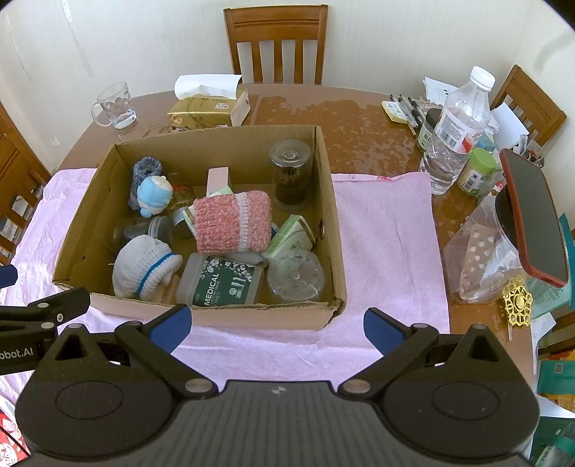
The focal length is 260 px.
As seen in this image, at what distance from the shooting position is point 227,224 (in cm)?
26.5

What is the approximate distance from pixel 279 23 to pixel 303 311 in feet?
3.373

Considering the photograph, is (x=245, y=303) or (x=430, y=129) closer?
(x=245, y=303)

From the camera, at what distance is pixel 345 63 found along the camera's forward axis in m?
0.893

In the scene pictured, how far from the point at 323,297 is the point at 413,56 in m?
1.133

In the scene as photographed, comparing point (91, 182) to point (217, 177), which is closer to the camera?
point (91, 182)

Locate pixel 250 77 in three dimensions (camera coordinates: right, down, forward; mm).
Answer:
(-111, -702, 947)

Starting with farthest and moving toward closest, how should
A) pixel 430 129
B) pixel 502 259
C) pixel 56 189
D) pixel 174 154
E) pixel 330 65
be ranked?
pixel 330 65, pixel 56 189, pixel 430 129, pixel 174 154, pixel 502 259

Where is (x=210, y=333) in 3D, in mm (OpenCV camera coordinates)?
(-76, 98, 288)

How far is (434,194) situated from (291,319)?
0.316 metres

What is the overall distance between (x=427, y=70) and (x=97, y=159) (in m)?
1.233

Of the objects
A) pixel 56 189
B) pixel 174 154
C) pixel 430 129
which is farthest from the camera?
pixel 56 189

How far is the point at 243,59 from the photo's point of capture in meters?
0.880

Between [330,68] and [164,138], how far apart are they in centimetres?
93.9

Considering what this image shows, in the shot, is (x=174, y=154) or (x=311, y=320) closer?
(x=311, y=320)

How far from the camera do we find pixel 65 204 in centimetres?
39.8

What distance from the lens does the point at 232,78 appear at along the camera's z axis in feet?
1.311

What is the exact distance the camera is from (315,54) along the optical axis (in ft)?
2.790

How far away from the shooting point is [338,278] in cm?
20.5

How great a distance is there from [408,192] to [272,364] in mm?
310

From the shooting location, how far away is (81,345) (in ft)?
0.216

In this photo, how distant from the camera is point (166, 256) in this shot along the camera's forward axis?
27.3 cm

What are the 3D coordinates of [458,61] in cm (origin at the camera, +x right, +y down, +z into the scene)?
(77.8, -79.8, 73.9)
